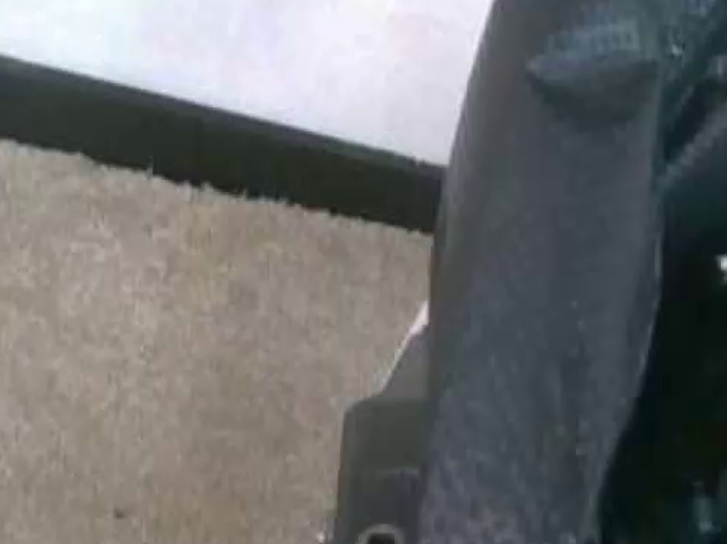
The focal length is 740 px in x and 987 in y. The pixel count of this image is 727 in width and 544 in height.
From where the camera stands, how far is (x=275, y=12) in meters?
0.486

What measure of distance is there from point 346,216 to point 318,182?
3.4cm

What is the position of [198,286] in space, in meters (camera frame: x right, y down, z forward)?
(-0.114, 0.008, 0.521)

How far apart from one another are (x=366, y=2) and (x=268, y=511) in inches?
9.86

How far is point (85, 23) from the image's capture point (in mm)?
493

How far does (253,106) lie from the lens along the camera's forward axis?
53.3 cm

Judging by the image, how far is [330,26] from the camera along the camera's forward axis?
49.2 centimetres

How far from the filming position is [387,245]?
0.583 metres

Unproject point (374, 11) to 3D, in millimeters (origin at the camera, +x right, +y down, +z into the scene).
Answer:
(8, -126, 485)

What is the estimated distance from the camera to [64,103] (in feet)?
1.705

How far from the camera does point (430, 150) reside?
21.83 inches

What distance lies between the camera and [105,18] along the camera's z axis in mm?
489

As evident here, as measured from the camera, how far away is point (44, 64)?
20.10 inches

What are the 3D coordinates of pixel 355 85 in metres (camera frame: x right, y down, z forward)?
(-0.004, -0.097, 0.522)

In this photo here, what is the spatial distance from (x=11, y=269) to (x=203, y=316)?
0.406 ft
